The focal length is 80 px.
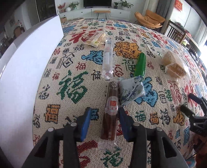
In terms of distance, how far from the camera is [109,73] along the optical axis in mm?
144

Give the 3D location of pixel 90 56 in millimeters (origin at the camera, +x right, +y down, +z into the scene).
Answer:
(-35, -78, 178)

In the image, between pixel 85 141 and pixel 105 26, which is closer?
pixel 85 141

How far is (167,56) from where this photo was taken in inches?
6.26

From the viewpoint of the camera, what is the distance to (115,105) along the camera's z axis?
0.112 meters

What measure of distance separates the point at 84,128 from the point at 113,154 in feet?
0.244

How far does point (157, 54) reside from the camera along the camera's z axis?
8.25 inches

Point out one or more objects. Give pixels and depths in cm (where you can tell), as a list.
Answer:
- long clear packet (107, 58)
- white board (29, 67)
- green stick-shaped packet (140, 65): 15.0 cm
- flat yellowish packet (96, 39): 19.2 cm
- long brown snack bar (111, 111): 10.9 cm

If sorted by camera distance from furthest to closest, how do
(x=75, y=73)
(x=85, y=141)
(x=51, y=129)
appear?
(x=75, y=73) > (x=85, y=141) > (x=51, y=129)

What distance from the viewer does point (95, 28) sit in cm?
26.2

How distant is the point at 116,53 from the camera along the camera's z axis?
189 millimetres

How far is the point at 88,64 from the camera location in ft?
0.546

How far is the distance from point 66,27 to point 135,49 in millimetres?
372

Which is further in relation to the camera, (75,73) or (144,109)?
(75,73)

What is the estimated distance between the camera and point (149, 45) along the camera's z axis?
0.229 metres

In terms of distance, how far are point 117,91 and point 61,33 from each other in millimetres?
284

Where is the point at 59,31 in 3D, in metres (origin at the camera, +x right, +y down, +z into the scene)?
(-0.155, -0.198, 0.186)

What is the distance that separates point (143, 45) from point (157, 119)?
0.241m
